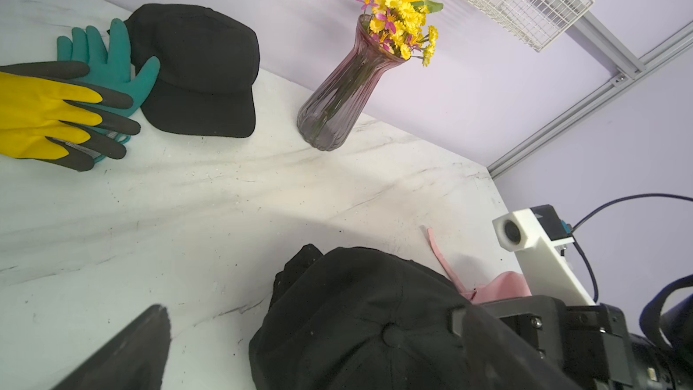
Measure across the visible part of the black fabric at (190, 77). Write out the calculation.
Physical size ≈ 19.6 cm
Edges: (187, 134), (194, 5)
Size in pixels = √((194 - 187)² + (134 - 5)²) = 129 px
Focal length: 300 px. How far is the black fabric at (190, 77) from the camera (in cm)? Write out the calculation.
Distance = focal length × physical size / size in pixels = 300 × 19.6 / 129 = 45.6 cm
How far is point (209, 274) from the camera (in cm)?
33.8
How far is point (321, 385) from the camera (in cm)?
21.7
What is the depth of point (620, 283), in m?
0.64
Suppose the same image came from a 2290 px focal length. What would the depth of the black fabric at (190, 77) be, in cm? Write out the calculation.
Distance = focal length × physical size / size in pixels = 2290 × 19.6 / 129 = 347.9 cm
